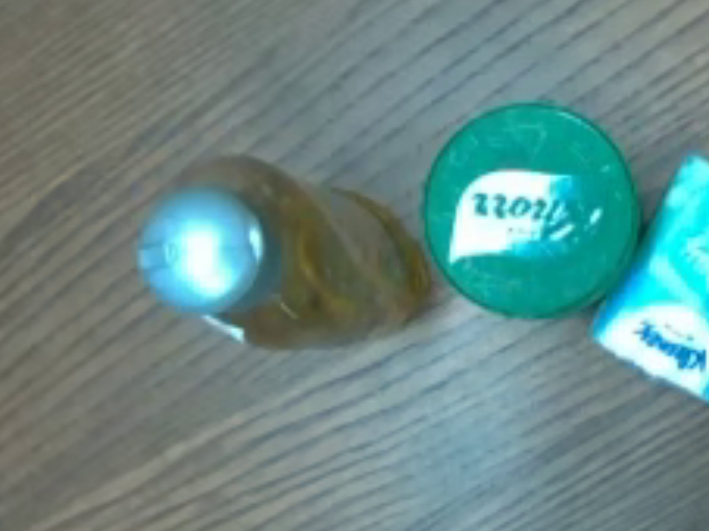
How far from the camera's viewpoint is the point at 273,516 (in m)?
0.41

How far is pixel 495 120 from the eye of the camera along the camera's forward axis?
0.990 feet

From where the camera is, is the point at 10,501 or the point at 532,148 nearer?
the point at 532,148

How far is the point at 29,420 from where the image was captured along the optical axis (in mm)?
433

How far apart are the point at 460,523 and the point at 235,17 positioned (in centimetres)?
22.0

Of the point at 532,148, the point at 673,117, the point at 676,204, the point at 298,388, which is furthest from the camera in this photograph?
the point at 298,388

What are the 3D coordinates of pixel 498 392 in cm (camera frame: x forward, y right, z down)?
(38.4, 5.5, 4.8)

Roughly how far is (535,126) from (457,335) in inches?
4.53

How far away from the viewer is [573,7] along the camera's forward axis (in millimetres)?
380

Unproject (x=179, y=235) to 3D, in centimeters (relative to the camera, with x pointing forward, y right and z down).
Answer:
(23.9, -4.0, -0.7)

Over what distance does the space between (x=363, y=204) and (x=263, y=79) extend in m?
0.07

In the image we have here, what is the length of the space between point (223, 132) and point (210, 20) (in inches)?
1.82

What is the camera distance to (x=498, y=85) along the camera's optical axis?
1.270 ft

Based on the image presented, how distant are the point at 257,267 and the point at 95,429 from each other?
21.6 centimetres

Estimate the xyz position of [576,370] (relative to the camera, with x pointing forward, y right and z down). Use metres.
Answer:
(0.377, 0.084, 0.040)

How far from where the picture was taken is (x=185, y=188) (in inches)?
9.61

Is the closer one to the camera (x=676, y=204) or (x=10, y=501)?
(x=676, y=204)

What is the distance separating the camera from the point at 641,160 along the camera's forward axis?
1.223ft

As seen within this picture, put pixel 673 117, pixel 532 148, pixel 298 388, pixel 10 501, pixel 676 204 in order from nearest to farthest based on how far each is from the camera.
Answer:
pixel 532 148 → pixel 676 204 → pixel 673 117 → pixel 298 388 → pixel 10 501

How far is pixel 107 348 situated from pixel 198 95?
4.34 inches

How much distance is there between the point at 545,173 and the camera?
29.4 centimetres

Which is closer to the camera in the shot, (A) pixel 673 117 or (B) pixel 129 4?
(A) pixel 673 117

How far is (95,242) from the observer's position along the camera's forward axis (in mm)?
427
